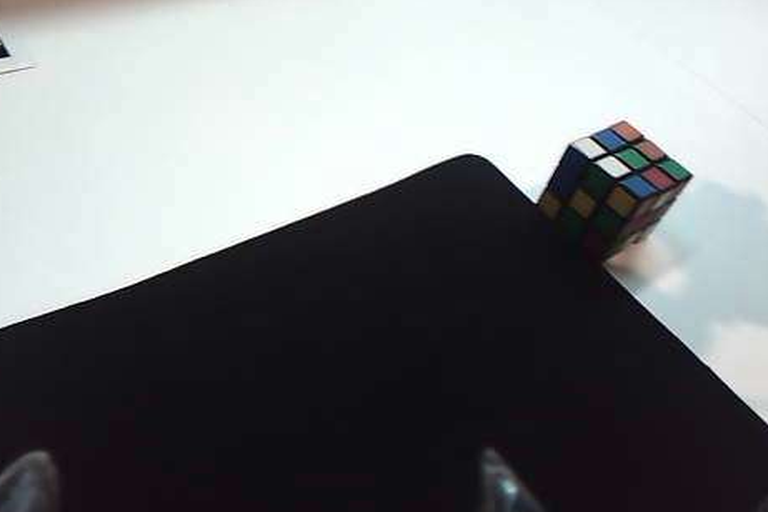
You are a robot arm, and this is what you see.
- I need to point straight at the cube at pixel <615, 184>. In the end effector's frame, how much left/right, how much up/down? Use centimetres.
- Right: 17.1 cm, then down: 13.9 cm.
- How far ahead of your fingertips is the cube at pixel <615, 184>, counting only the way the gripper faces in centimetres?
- 32.9 cm.
